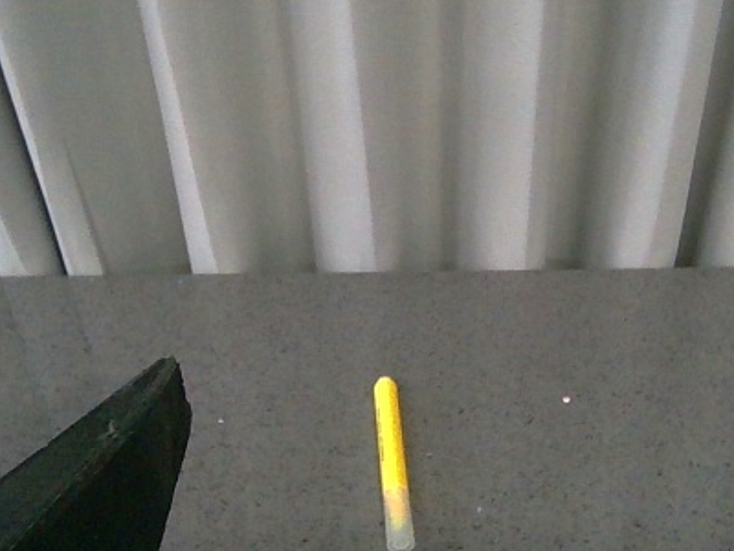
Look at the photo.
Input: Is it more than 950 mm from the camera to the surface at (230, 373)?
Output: No
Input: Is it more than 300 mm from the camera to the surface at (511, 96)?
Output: Yes
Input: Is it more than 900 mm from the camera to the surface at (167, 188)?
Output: No
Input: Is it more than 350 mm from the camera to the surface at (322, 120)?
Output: Yes
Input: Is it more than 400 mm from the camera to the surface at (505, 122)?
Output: Yes
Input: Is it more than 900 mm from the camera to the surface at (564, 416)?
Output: No
